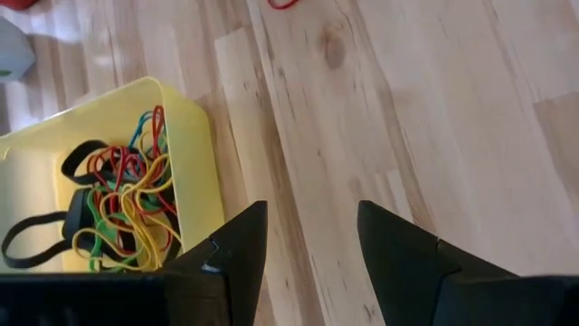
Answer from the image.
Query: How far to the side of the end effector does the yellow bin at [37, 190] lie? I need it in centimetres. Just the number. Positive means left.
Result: 31.8
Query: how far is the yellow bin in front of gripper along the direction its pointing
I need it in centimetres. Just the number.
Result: 22.0
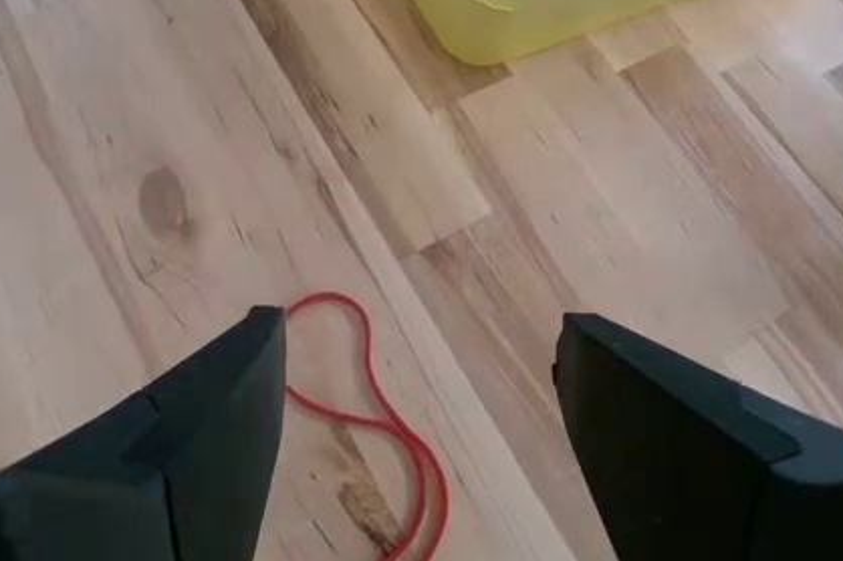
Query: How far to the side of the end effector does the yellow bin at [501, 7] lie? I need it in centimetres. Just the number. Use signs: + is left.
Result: -3.7
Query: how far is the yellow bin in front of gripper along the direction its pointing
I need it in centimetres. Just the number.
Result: 14.9
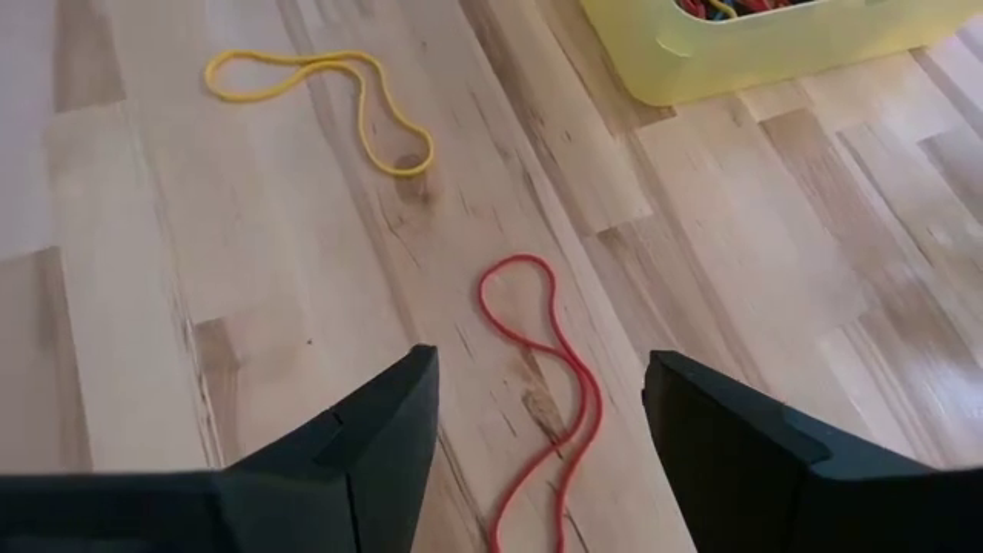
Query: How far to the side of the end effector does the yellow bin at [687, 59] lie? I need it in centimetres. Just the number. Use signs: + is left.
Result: -7.7
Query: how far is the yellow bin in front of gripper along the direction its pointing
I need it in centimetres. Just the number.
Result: 15.9
